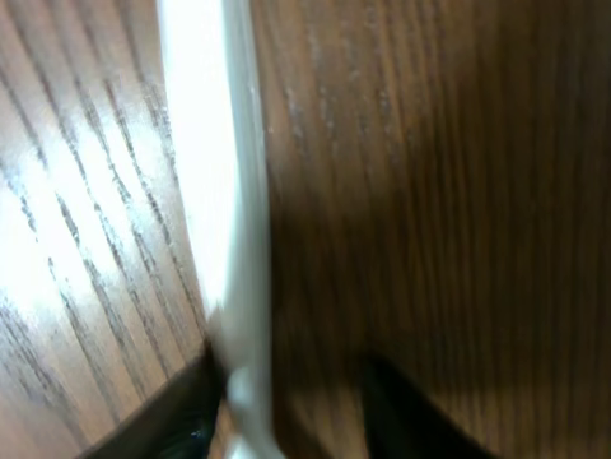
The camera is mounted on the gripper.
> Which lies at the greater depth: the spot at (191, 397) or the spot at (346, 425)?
spot at (346, 425)
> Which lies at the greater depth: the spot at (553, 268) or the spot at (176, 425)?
spot at (553, 268)
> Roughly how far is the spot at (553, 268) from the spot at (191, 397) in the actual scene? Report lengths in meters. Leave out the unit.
0.077
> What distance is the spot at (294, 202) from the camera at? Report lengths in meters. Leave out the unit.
0.080
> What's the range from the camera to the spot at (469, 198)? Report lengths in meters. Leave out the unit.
0.082
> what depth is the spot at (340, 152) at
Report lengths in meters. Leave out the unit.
0.078
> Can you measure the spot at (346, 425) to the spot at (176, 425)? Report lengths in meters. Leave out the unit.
0.052
